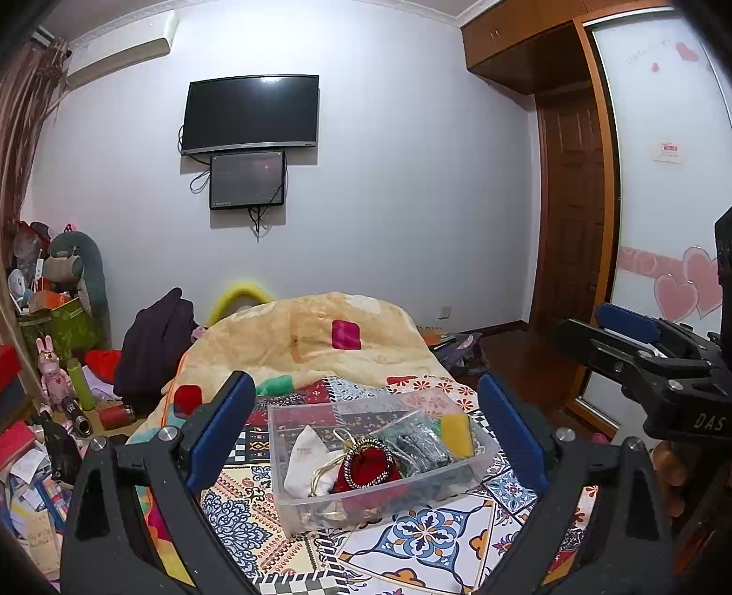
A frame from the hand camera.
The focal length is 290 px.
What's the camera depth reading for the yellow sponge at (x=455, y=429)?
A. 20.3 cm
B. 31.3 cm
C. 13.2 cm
B
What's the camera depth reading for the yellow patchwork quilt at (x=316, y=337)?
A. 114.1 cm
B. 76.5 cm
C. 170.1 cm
B
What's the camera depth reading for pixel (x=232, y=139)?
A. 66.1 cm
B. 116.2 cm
B
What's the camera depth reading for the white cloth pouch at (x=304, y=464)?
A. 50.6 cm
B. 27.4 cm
B
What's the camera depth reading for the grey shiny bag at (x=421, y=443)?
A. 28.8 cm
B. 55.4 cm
A
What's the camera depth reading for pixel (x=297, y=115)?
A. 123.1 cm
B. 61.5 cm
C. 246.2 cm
A
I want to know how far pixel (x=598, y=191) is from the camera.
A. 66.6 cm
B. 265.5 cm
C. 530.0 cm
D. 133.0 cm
D
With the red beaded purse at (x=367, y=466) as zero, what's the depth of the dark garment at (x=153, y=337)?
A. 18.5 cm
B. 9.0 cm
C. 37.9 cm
C
